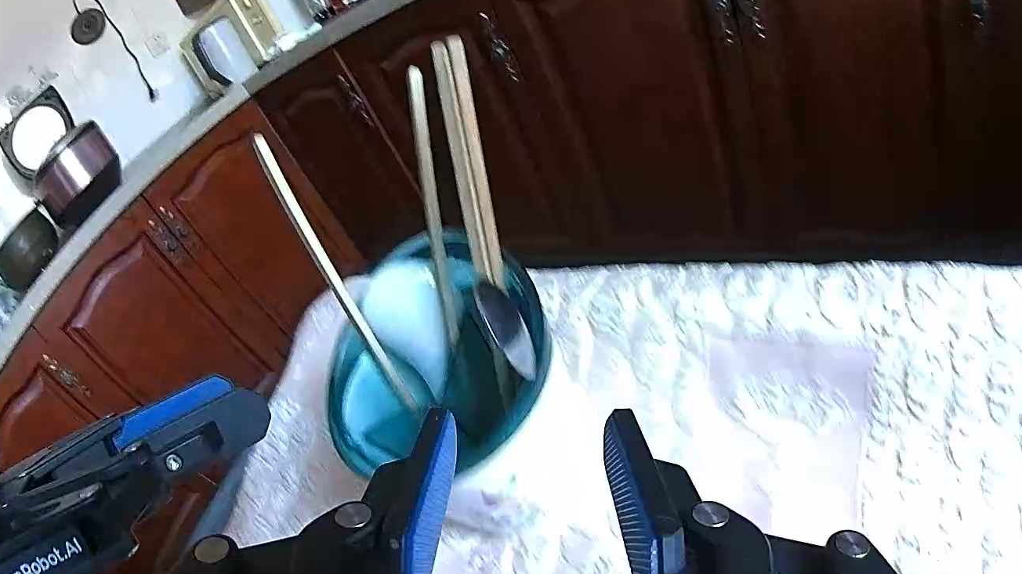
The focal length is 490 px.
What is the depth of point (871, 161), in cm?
66.3
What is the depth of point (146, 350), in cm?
91.0
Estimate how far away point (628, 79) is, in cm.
76.0
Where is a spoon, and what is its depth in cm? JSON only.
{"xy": [501, 319], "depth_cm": 18.2}
